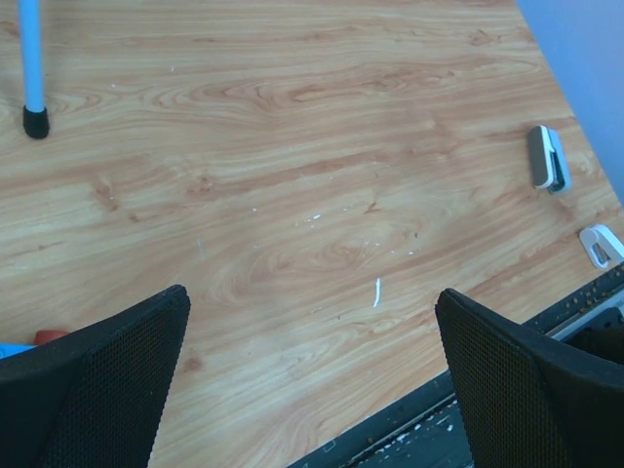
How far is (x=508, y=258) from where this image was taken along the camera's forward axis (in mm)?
568

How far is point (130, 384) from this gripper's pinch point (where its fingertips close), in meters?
0.067

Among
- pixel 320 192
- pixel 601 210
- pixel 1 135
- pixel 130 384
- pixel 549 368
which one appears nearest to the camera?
pixel 549 368

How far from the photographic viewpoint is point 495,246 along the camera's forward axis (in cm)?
56.4

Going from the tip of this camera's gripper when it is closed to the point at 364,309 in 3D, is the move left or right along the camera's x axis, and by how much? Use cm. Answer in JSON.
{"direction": "right", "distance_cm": 5.6}

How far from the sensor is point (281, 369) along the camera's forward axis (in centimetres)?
39.6

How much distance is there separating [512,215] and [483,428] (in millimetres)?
553

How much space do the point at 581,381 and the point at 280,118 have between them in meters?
0.451

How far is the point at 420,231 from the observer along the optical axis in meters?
0.519

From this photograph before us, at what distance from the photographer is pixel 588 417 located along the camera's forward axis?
6.6 cm

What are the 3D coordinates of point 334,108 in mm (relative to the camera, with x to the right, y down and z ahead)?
(28, -155, 522)

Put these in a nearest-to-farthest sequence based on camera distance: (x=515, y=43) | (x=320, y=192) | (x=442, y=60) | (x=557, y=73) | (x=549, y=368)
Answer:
(x=549, y=368)
(x=320, y=192)
(x=442, y=60)
(x=515, y=43)
(x=557, y=73)

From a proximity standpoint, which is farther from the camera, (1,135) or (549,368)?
(1,135)

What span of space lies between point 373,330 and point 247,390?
0.489ft

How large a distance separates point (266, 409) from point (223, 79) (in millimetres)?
347

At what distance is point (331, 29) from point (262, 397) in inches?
18.29

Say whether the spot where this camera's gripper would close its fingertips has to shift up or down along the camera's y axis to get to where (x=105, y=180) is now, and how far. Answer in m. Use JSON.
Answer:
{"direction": "up", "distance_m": 0.068}

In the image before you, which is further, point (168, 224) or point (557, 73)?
point (557, 73)

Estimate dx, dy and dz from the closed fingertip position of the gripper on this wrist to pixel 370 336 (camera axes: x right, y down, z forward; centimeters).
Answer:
(6.3, 8.9, 29.6)

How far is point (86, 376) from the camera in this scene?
82 millimetres

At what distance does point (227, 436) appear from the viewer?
35.9cm

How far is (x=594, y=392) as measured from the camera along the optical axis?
0.064m

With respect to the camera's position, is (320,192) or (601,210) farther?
(601,210)

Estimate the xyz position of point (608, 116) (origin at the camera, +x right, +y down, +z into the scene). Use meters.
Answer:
(0.535, -0.212, 0.752)

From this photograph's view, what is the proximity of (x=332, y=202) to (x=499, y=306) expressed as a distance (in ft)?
0.844

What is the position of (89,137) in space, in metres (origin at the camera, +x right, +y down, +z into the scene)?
(-0.206, -0.089, 0.388)

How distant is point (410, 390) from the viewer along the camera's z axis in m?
0.445
